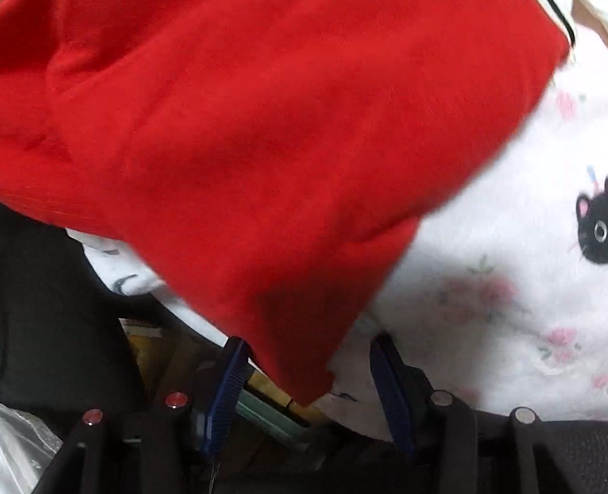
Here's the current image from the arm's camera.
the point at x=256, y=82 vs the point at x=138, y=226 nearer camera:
The point at x=256, y=82
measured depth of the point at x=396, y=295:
0.102 m
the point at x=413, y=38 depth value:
0.068 m
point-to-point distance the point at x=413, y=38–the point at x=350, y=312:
0.097 m
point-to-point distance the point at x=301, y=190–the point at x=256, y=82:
0.038 m
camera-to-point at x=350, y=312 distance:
0.107 m
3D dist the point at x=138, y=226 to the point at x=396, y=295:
0.105 m
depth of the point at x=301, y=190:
0.088 m
